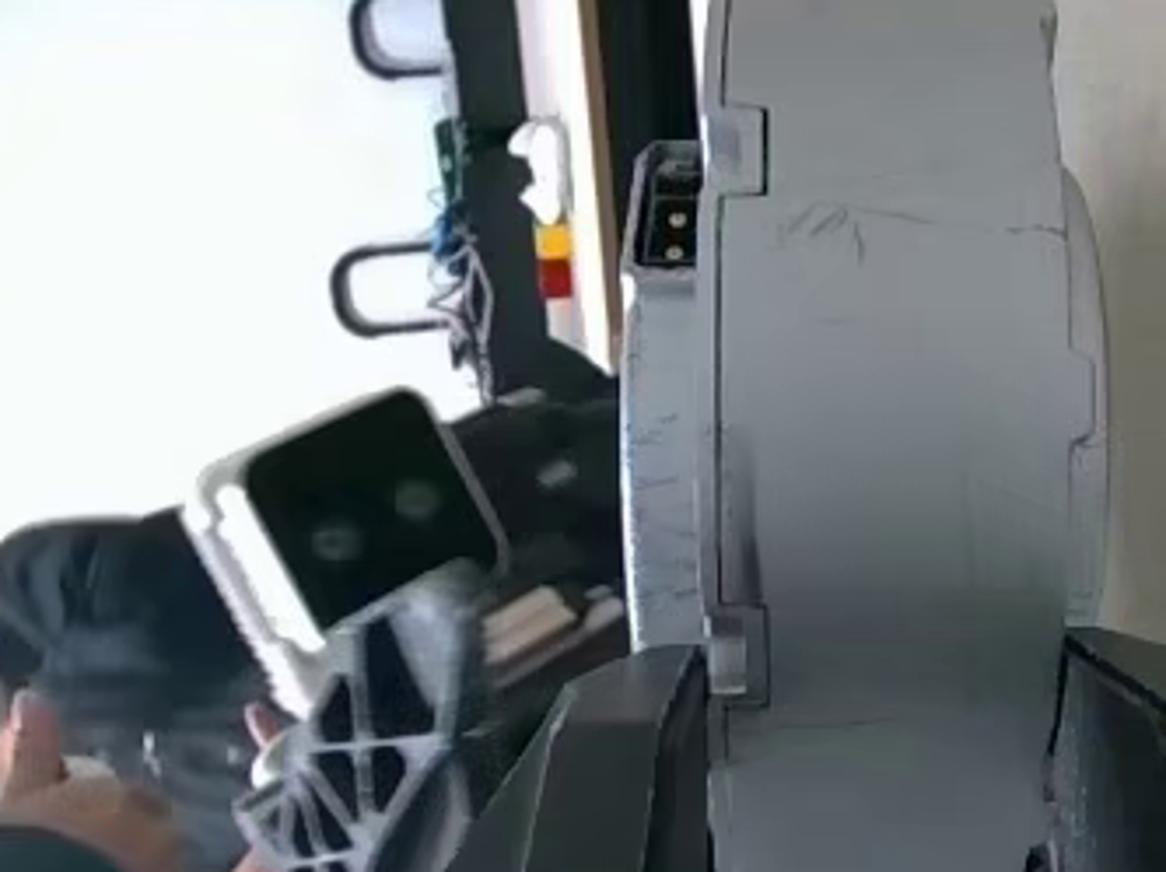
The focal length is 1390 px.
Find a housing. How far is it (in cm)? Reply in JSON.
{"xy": [880, 450], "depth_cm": 9.4}
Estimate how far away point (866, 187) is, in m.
0.099
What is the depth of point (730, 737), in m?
0.101
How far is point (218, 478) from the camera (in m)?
0.230
